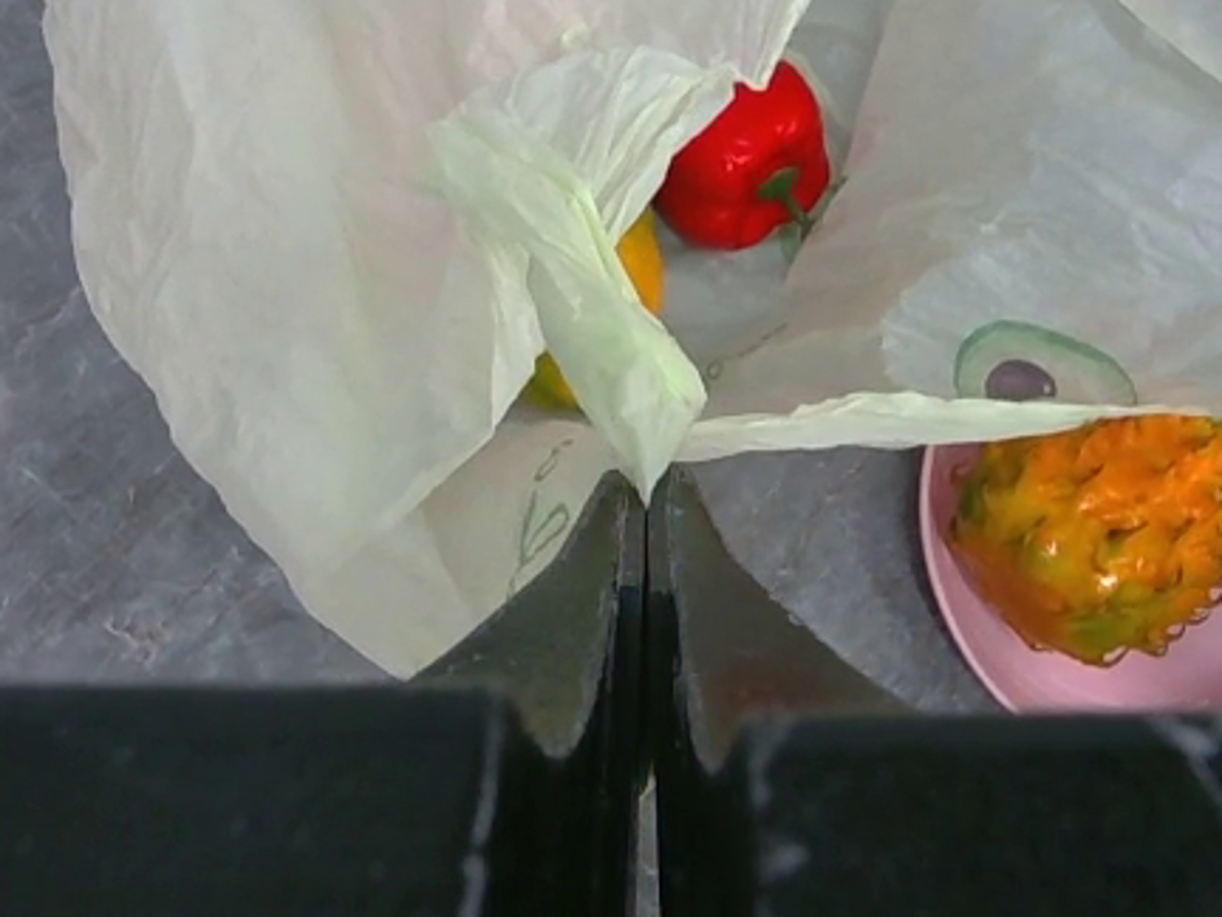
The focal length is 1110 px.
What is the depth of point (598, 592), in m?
0.097
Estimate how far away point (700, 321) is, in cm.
47.0
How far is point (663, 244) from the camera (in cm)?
47.8
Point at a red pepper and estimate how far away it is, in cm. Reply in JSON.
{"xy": [753, 171], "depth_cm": 42.8}
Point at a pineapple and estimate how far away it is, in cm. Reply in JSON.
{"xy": [1101, 533], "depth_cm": 36.9}
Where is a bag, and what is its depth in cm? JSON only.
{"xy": [397, 35], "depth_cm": 27.5}
